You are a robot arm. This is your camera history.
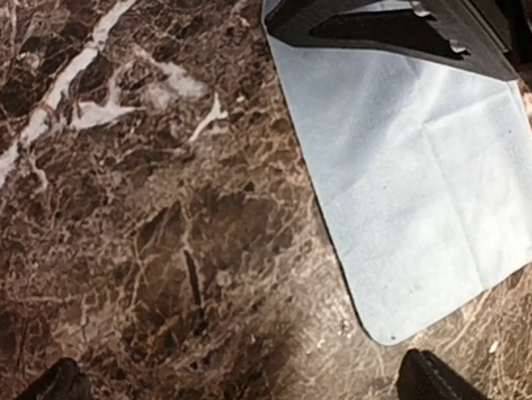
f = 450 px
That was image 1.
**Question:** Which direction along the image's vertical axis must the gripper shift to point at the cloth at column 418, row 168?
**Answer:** Up.

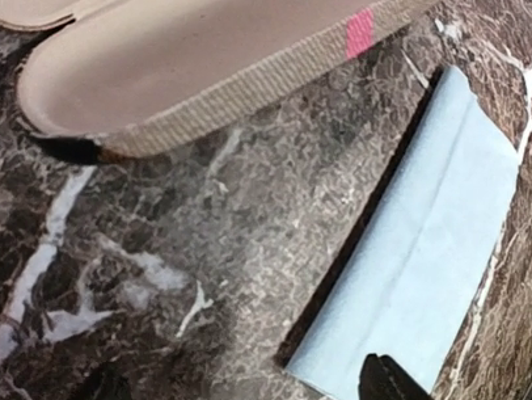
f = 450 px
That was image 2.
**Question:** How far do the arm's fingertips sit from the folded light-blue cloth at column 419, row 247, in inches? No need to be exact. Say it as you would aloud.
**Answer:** Four inches.

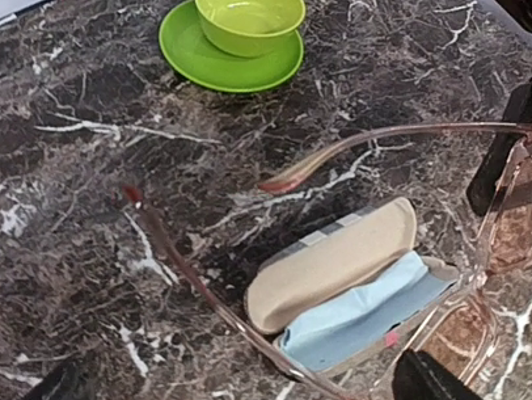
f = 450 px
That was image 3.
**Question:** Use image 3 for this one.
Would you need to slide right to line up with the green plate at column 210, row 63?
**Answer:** No.

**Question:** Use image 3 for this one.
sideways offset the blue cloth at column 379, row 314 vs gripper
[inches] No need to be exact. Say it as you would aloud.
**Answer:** Four inches right.

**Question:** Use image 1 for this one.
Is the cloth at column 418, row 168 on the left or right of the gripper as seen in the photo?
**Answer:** Right.

